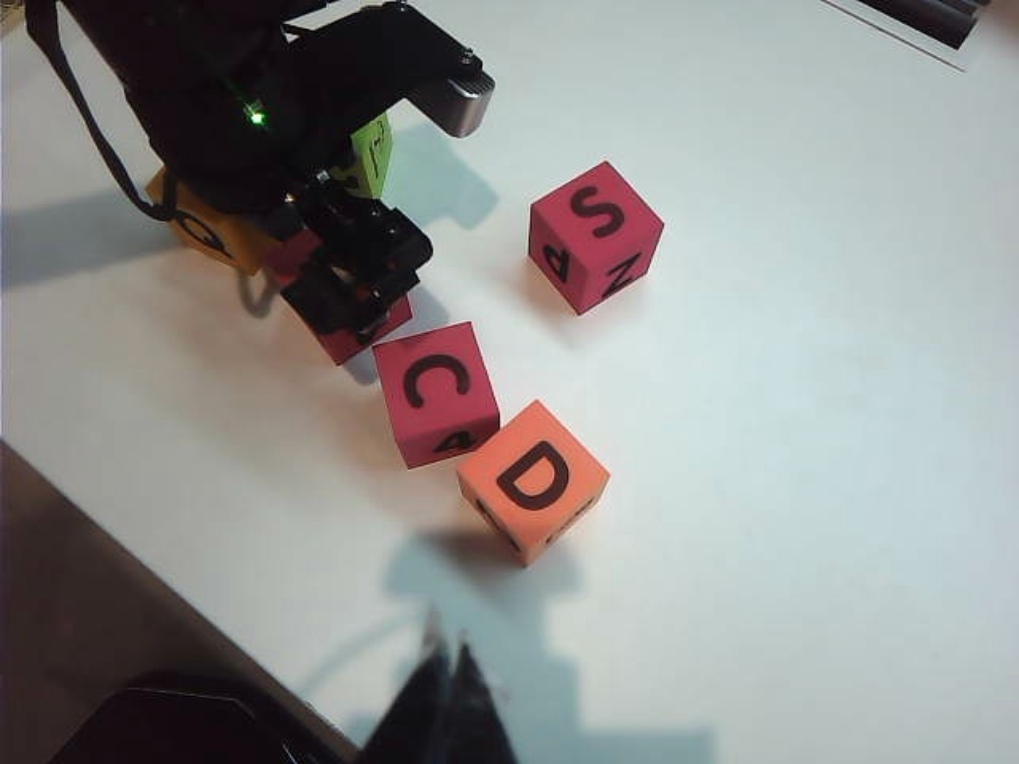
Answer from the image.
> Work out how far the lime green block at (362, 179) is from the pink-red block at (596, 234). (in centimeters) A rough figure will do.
14 centimeters
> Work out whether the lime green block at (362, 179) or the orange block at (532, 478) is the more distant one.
the lime green block
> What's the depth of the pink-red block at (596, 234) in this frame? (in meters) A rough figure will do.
0.37 meters
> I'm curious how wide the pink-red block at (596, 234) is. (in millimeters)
68 millimeters
